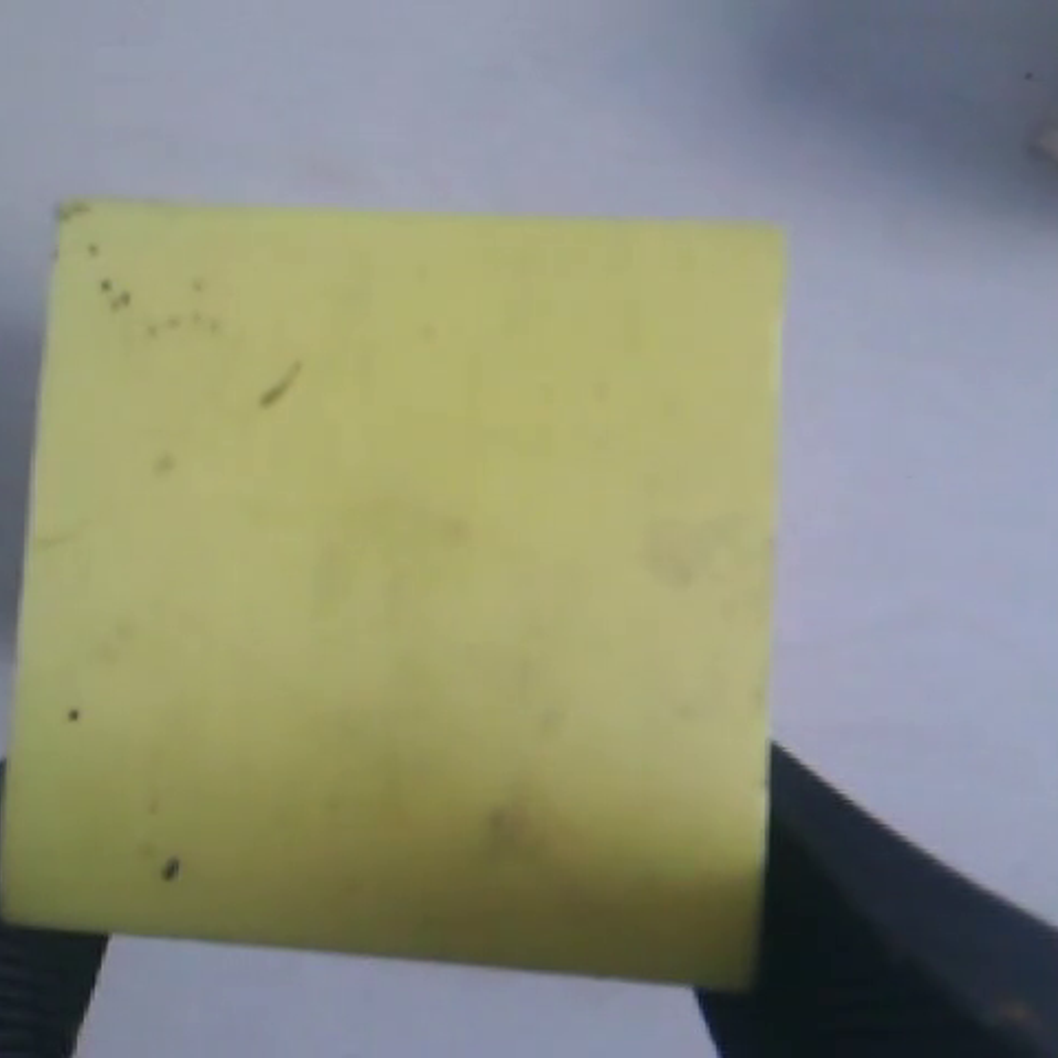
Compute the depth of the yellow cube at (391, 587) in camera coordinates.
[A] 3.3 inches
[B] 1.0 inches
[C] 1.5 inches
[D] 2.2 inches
[A] 3.3 inches
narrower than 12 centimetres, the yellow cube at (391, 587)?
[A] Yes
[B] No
[A] Yes
